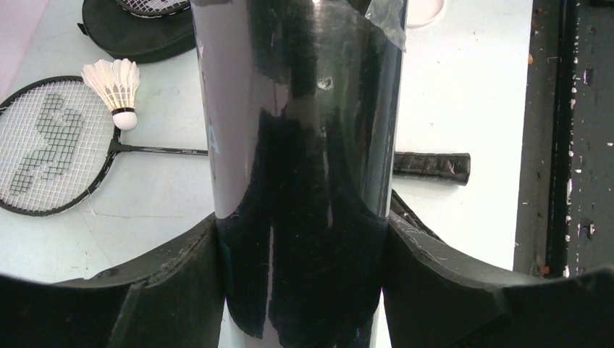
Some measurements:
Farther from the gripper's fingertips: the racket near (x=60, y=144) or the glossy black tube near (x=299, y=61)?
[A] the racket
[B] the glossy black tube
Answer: A
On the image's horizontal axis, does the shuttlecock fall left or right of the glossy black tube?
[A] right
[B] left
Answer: B
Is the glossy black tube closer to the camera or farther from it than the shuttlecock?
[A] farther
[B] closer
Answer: B
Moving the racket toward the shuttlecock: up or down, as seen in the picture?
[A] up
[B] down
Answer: A
